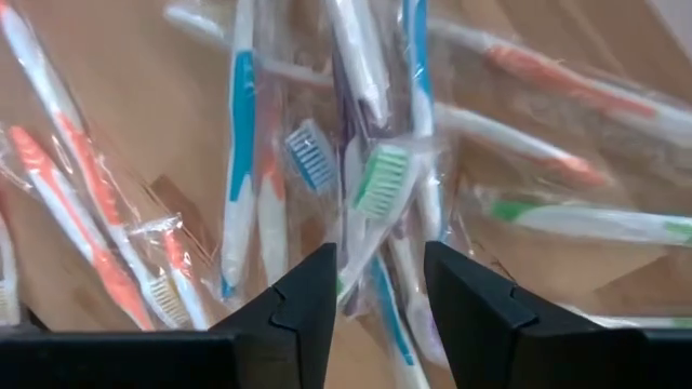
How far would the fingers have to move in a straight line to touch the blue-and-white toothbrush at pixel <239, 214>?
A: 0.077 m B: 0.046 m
A
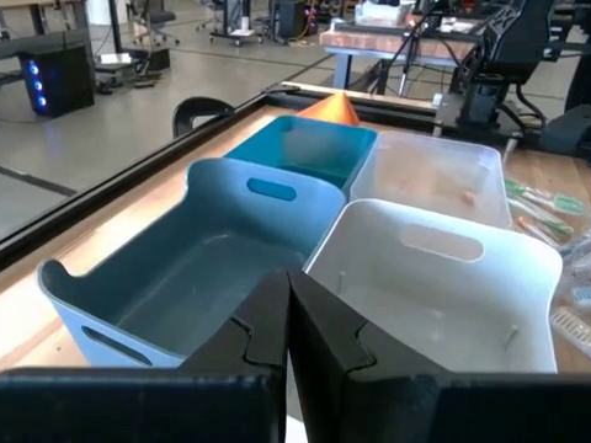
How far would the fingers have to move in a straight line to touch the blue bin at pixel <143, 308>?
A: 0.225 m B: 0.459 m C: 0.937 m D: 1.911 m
A
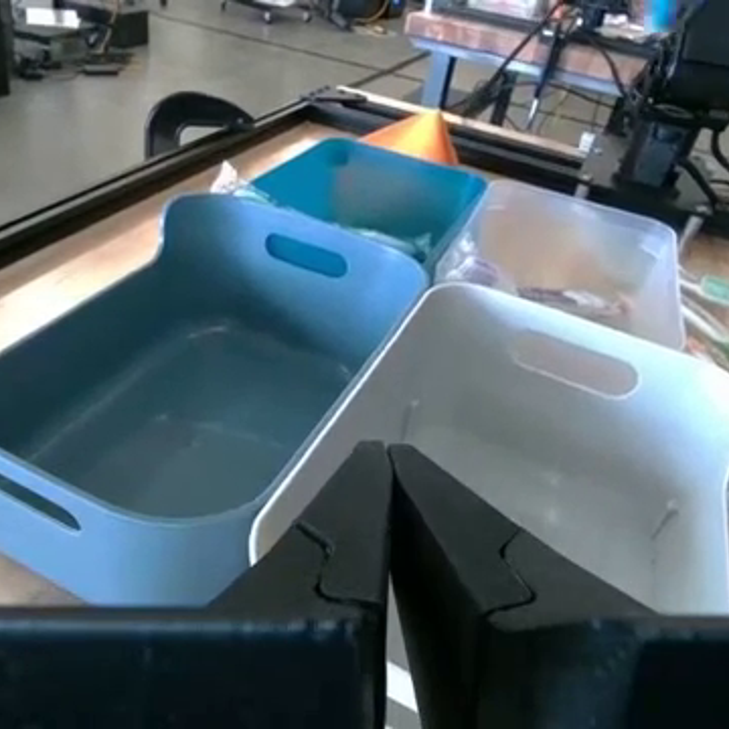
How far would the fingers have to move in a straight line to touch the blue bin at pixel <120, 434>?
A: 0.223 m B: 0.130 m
A
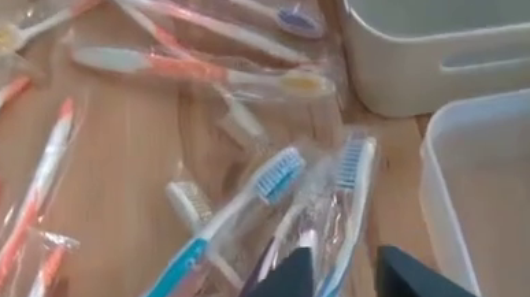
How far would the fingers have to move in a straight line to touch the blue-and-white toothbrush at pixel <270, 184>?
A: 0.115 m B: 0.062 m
A
